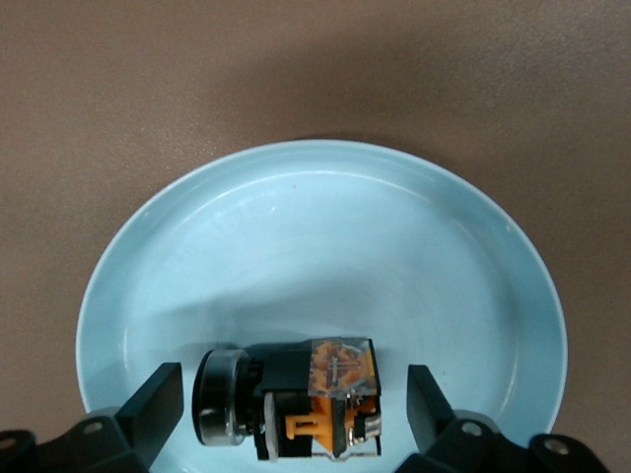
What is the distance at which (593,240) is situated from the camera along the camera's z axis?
15.0cm

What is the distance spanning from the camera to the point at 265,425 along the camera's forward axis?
13.1 cm

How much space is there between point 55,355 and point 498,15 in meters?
0.220

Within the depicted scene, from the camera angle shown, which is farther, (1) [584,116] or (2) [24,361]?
(2) [24,361]

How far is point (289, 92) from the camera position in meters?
0.135

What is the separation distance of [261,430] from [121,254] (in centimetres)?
8.0

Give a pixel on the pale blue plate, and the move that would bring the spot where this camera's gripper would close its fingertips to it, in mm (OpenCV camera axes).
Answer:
[325, 227], offset (13, -67, -22)

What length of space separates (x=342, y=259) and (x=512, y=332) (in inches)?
2.89

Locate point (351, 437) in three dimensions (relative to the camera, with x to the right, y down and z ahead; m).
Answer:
(0.011, 0.068, 0.132)

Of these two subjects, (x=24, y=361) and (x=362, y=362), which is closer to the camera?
(x=362, y=362)

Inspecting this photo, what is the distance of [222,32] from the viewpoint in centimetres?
13.0

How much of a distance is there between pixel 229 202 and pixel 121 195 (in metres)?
0.045

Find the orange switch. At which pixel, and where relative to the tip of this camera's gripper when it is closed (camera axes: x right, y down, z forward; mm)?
(315, 400), offset (9, -7, -33)

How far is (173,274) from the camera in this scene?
14.8cm

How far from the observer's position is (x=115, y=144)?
14.1 cm

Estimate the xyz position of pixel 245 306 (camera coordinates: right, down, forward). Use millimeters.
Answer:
(-29, 27, 154)

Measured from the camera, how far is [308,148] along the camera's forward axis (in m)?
0.123

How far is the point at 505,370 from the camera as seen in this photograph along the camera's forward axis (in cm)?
15.5
